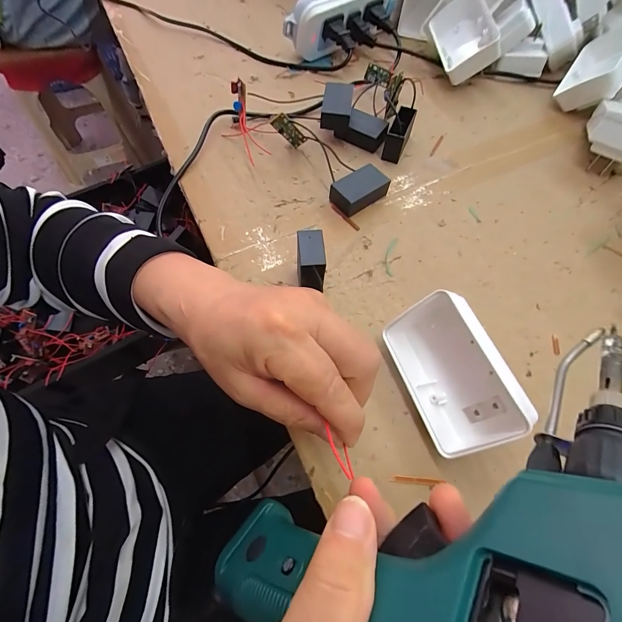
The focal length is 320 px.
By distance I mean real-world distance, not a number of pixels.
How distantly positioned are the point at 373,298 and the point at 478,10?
395mm

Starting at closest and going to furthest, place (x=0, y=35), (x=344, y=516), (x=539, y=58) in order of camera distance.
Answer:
(x=344, y=516) → (x=539, y=58) → (x=0, y=35)

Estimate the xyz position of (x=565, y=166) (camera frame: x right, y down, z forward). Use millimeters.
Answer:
(256, -145, 321)

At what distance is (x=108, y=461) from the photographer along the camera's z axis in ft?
0.98

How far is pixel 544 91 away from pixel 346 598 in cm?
52.9

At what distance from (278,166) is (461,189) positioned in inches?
7.07

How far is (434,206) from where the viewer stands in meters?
0.30

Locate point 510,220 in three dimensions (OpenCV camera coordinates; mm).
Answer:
(181, -82, 290)

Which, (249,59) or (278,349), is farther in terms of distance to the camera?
(249,59)

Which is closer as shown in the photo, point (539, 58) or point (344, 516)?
point (344, 516)

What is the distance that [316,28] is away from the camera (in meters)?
0.38

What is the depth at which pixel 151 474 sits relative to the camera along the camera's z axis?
1.064 feet

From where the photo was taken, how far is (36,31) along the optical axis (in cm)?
90.9

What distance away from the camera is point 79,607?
224mm

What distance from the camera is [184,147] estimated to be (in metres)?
0.33

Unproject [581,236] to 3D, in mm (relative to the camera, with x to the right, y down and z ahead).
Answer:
(240, -67, 284)

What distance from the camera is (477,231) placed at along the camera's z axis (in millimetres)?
285

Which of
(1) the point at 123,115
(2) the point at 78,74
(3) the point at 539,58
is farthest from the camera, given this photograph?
(1) the point at 123,115

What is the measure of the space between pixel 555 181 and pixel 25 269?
467 mm

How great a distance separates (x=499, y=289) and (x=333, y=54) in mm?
356

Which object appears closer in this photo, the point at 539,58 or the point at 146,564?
the point at 146,564

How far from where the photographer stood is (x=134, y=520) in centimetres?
27.3

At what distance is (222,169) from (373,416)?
0.27m
